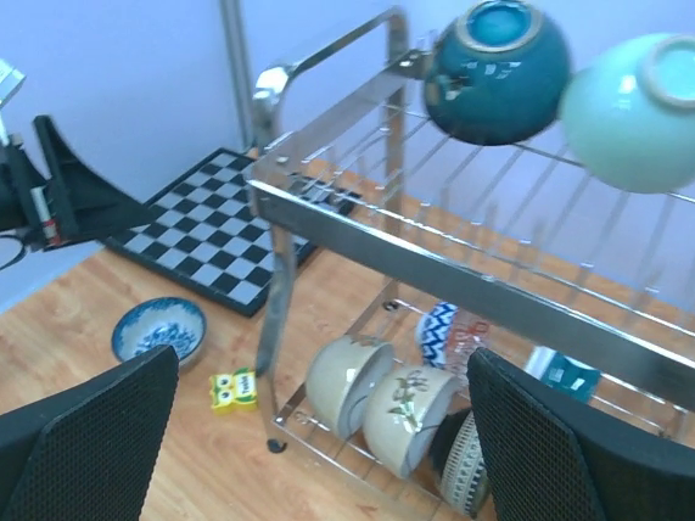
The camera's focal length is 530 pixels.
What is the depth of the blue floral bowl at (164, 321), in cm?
67.3
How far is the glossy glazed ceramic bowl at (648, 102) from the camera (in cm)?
36.7
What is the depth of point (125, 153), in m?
0.880
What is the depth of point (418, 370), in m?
0.515
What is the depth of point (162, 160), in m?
0.945
